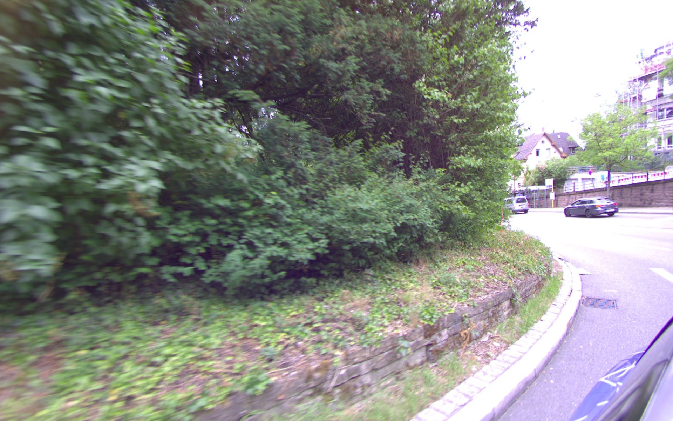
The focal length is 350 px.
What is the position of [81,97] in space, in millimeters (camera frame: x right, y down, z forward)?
(-1451, -609, 2017)

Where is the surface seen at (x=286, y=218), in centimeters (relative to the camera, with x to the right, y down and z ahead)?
(-42, 10, 323)

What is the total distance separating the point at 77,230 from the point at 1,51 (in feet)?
3.31

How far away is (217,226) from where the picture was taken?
9.83 ft

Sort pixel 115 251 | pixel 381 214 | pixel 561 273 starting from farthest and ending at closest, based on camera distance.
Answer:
pixel 561 273 > pixel 381 214 > pixel 115 251

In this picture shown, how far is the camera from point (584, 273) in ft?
28.3

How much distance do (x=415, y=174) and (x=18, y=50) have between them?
16.1 feet

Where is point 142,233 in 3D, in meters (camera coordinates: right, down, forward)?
(-1.46, 0.20, 2.69)

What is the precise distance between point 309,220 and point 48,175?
2105mm

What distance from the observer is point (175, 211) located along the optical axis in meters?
2.81

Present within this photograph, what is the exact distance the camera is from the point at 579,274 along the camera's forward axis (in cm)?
801

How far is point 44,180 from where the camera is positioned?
6.16 feet

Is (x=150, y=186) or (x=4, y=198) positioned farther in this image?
(x=150, y=186)

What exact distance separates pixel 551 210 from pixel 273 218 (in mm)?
39043

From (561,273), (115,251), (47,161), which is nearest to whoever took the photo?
(47,161)

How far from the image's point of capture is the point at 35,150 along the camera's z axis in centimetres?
196

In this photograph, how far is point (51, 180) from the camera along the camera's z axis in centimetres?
195

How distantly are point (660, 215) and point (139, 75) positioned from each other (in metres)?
29.0

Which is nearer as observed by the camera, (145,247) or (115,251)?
(115,251)

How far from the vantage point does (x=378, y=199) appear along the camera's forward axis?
428 centimetres

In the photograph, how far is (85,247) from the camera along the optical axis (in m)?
2.19

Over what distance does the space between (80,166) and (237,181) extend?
1.35m
